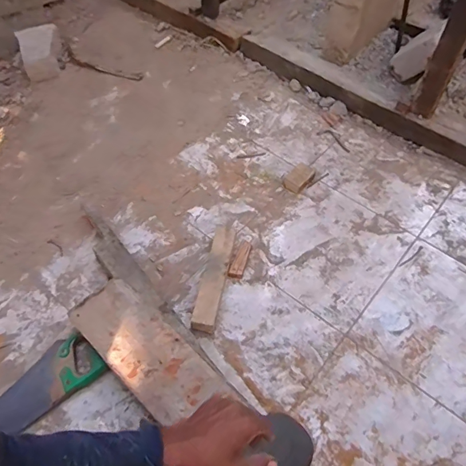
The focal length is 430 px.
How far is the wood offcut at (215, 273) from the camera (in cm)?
112.4
